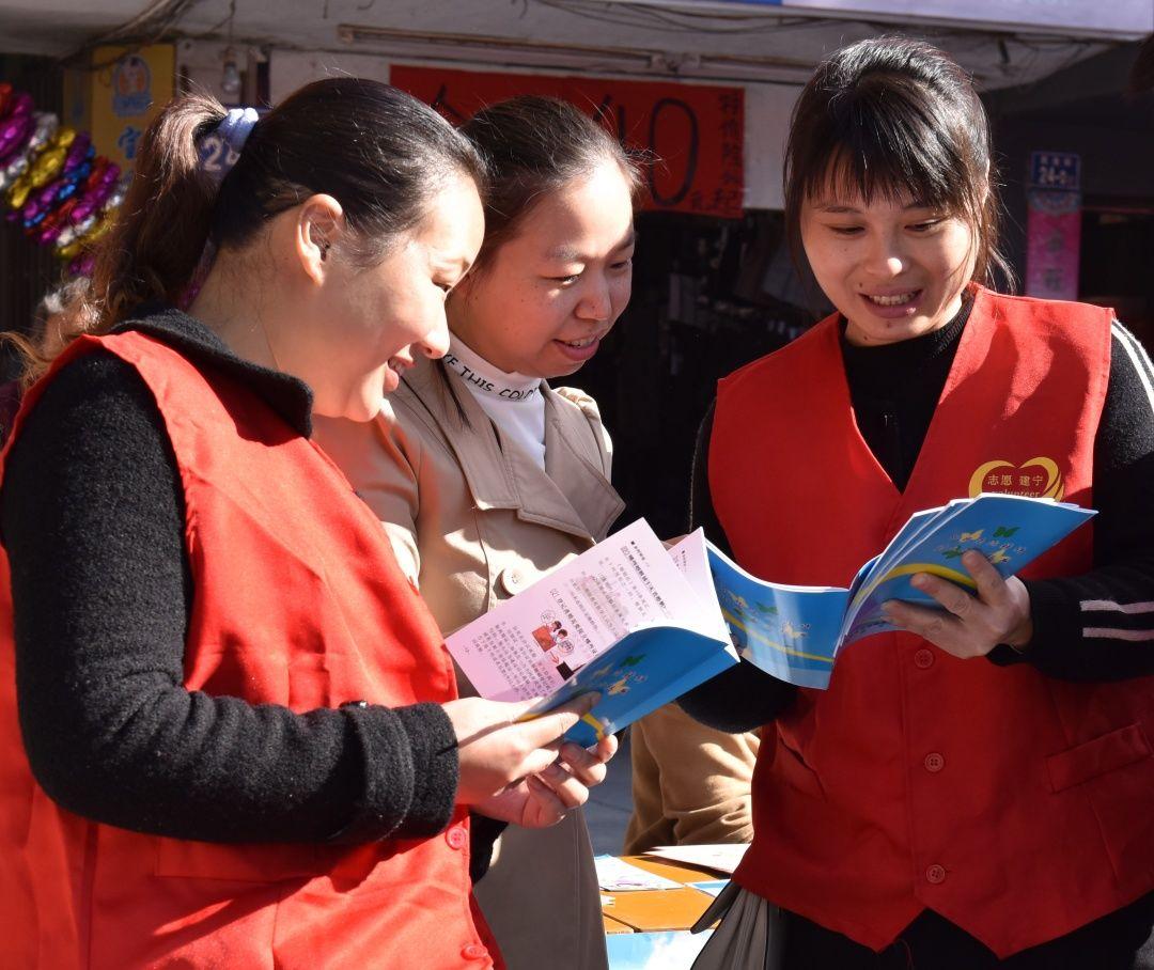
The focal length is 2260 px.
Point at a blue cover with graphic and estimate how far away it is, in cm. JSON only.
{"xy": [854, 610], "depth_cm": 147.3}
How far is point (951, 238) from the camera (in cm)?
165.2
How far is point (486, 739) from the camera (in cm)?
139.1
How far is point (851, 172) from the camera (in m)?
1.654
